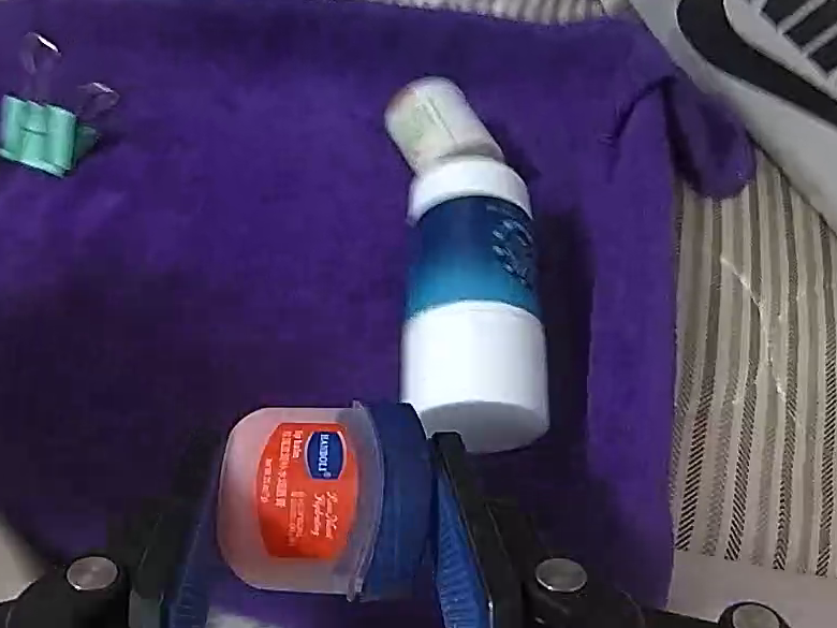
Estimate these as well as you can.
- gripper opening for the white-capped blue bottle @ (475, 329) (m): 0.034
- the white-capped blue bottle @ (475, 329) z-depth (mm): 151
